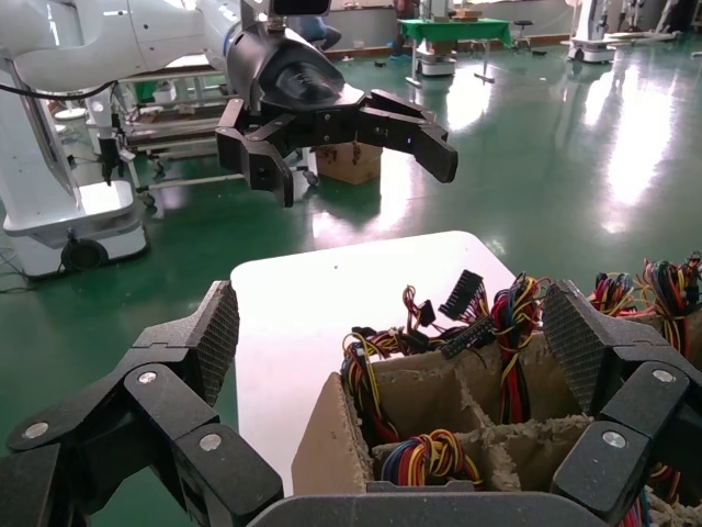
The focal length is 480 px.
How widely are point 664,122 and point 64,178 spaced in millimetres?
4226

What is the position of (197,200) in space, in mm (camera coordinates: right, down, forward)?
(-925, -381, 2907)

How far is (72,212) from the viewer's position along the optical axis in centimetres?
210.3

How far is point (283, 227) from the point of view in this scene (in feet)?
8.473

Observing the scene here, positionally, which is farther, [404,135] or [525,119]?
[525,119]

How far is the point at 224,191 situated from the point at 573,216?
2041mm

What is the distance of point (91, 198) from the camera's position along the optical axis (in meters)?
2.223

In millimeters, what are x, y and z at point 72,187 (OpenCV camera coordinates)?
(-1238, -339, 2134)

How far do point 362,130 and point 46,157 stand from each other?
2.106m

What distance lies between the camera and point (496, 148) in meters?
3.456

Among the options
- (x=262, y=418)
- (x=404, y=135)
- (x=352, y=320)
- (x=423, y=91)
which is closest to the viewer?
(x=404, y=135)

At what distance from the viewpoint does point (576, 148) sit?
11.147ft

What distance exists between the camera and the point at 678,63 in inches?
219.45

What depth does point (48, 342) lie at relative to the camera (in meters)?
1.873

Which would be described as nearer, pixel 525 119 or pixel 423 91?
pixel 525 119

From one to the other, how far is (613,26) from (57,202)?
7.129m

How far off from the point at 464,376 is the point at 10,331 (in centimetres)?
212.9

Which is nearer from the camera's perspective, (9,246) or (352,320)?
(352,320)

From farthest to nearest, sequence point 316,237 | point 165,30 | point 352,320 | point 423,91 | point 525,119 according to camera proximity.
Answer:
point 423,91 → point 525,119 → point 316,237 → point 352,320 → point 165,30

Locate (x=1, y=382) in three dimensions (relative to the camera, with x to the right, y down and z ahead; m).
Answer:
(-1.245, 0.424, 1.696)

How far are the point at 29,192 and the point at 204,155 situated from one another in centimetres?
165.1

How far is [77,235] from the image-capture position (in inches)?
83.73

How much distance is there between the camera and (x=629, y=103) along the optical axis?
4273mm
